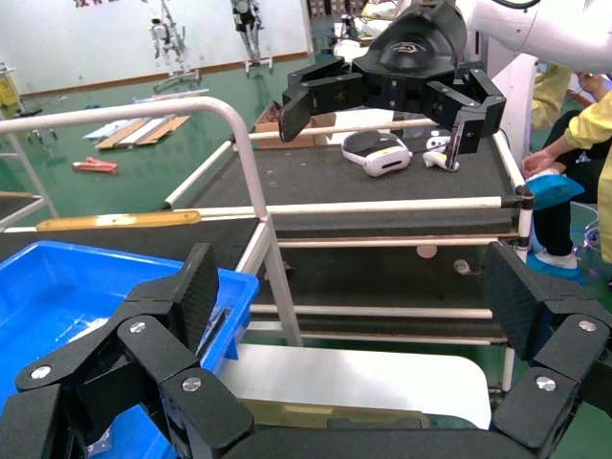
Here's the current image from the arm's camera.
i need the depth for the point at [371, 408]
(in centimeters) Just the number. 65.9
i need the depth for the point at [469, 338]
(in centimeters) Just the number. 125.2
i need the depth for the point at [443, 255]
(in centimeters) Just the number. 156.0
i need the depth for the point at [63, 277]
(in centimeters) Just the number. 62.9
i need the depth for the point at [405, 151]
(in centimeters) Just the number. 138.0
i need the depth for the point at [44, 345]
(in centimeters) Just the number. 54.1
